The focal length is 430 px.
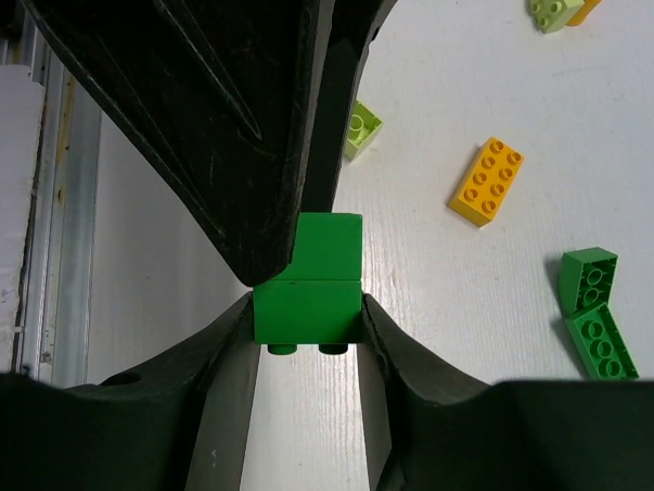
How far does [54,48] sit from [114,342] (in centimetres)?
22.8

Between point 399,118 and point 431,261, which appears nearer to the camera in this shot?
point 431,261

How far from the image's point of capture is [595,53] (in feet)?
1.307

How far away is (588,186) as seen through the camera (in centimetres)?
36.1

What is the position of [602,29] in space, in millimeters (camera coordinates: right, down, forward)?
(264, -206, 406)

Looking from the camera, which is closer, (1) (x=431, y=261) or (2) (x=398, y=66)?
(1) (x=431, y=261)

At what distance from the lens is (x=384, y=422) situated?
8.1 cm

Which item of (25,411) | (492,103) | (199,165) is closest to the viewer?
(25,411)

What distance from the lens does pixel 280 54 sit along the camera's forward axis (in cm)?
9.2

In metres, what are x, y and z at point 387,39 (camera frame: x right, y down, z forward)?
(0.052, -0.176, 0.366)

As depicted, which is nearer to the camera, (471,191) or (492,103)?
(471,191)

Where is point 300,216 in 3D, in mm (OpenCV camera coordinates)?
(-8, -8, 125)

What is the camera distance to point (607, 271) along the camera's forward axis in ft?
1.031

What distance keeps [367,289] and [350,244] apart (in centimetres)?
18.9

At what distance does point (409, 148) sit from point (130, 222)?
8.58 inches

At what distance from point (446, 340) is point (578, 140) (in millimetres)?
218

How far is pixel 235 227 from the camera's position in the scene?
0.106m

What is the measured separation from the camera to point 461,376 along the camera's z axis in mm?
78

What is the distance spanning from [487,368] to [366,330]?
230 mm

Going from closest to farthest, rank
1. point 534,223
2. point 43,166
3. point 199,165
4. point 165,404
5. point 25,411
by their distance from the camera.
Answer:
point 25,411 < point 165,404 < point 199,165 < point 43,166 < point 534,223

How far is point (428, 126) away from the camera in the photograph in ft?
1.152

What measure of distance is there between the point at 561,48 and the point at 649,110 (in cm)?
9.9

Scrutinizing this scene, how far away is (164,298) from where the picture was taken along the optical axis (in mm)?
287
